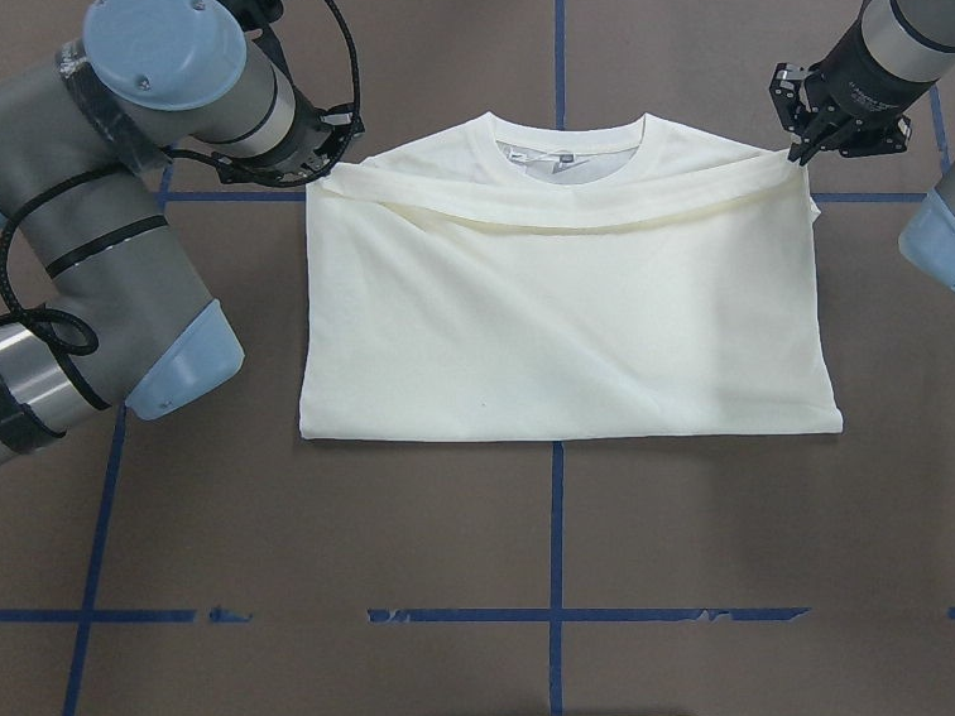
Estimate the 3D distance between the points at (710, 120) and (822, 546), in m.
0.442
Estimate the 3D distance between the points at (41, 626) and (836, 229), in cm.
80.9
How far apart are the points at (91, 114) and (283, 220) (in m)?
0.380
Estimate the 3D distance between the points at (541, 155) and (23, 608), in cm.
61.7
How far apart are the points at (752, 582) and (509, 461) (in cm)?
23.7
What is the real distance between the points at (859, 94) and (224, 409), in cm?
61.7
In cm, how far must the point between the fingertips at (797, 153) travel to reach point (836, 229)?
11.1
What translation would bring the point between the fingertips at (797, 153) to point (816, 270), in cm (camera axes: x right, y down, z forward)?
2.3, 10.8, 2.0
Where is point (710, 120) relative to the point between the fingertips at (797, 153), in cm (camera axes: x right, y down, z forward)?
-6.4, -5.4, 11.4
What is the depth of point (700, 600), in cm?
76.1
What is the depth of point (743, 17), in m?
0.979
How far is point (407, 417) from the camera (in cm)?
79.8
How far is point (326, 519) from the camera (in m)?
0.787
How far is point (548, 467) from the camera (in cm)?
80.0
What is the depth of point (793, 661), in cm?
74.7
